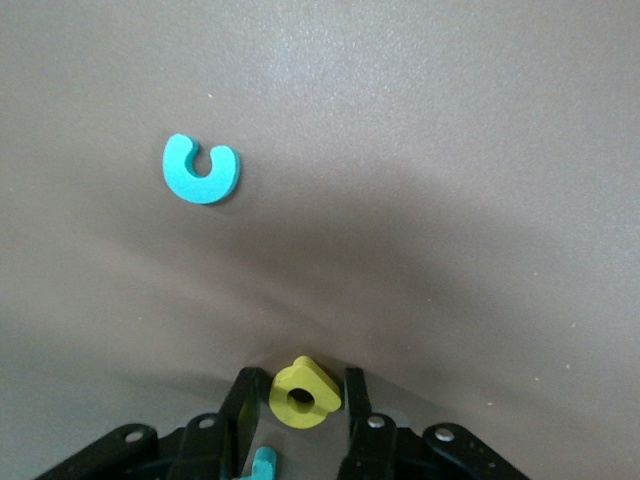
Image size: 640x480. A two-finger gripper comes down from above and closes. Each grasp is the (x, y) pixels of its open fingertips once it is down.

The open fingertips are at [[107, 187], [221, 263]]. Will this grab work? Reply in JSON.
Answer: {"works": false, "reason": "misses"}

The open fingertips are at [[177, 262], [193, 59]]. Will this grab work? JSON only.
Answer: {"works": true}

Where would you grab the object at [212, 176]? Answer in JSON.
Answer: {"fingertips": [[185, 98], [218, 231]]}

